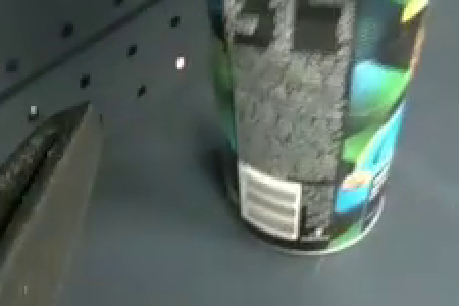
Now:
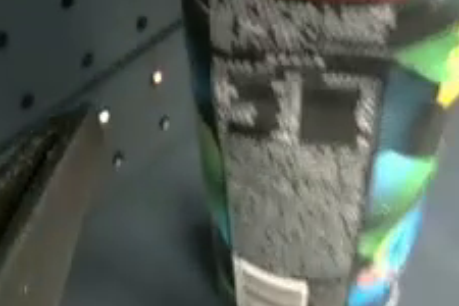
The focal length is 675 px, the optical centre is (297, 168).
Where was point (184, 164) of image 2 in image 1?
[198, 102]
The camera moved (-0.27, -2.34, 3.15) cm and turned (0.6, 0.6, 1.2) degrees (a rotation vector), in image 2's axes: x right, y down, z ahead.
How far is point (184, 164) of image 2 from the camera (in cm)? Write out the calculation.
In image 1: (198, 102)
Lens distortion: small
Corrected for the turn = (198, 102) rotated by (-0.6, -0.6, -1.2) degrees = (190, 111)
Disparity in y = 111 − 164 = -53 px
Pixels from centre = 111 − 168 = -57 px
Depth = (focal length × move down − pixels from centre × move ahead) / disparity = (675 × (-2.34) − (-57) × 3.15) / (-53) = (-1579.5 − (-179.55)) / (-53) = -1399.95 / (-53) = 26.4 cm
